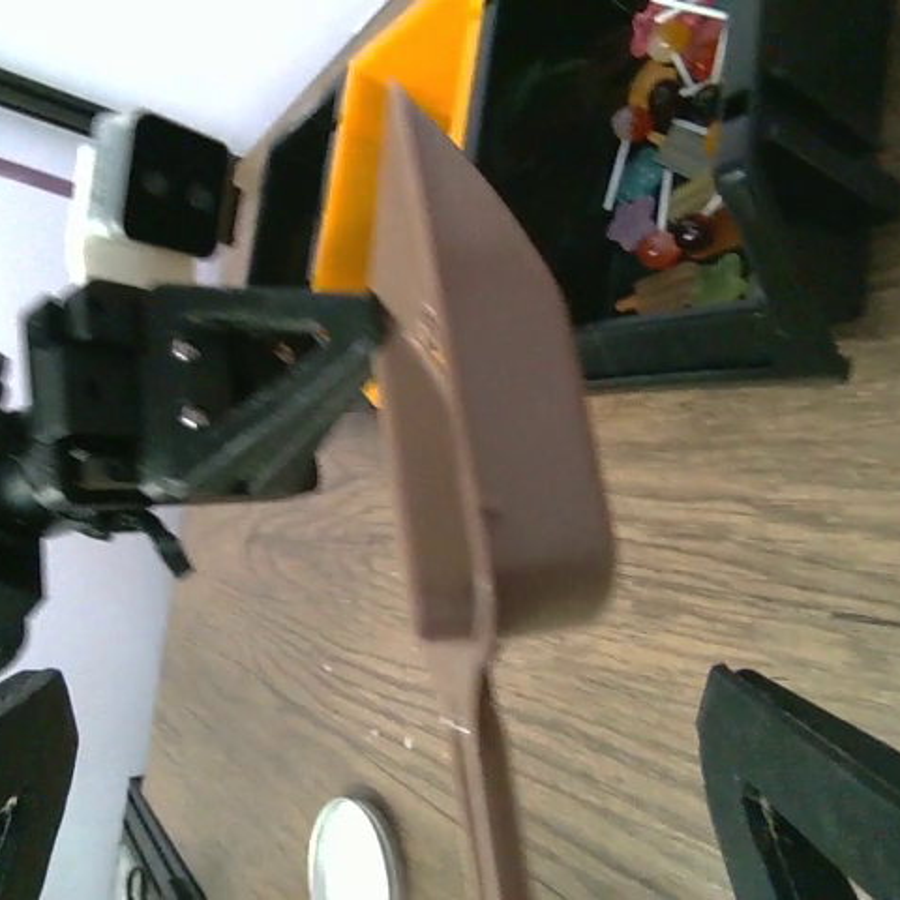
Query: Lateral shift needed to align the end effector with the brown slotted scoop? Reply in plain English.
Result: To line the gripper up with the brown slotted scoop, it needs to move 17 millimetres to the right.
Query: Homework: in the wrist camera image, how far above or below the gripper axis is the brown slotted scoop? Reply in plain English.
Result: On the wrist cam picture, the brown slotted scoop is away from where the fingers aim, vertically, by 18 millimetres up.
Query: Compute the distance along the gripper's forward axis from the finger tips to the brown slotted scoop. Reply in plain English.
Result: The along-axis distance from the fingertips to the brown slotted scoop works out to 13 millimetres.
